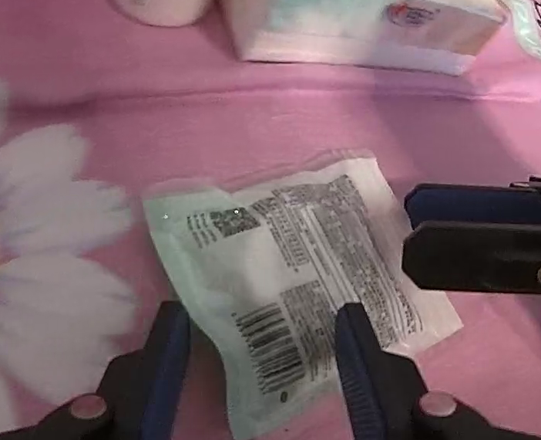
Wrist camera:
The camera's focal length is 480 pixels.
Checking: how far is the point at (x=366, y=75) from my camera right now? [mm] 202 mm.
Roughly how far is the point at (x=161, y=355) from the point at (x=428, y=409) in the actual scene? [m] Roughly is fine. 0.05 m.
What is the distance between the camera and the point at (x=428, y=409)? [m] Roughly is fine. 0.08 m.
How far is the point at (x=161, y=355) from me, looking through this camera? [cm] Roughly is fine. 10 cm.
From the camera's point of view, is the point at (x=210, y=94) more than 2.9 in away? Yes.
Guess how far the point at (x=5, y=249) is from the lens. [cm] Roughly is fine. 12 cm.
